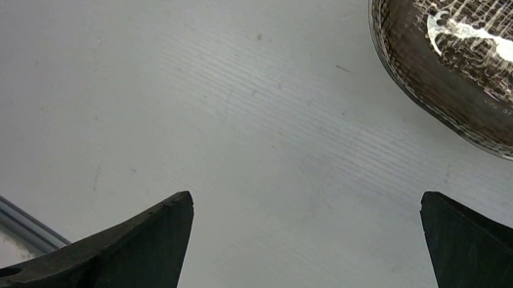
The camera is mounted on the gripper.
On which side of the metal strip at (25,227), left or right as the camera sees it, should a brace go so it doesn't tip when the gripper pushes it sideways?
left
Hand placement for shoving the metal strip at (25,227) toward the gripper: left or right side of it, from the camera's view?
left
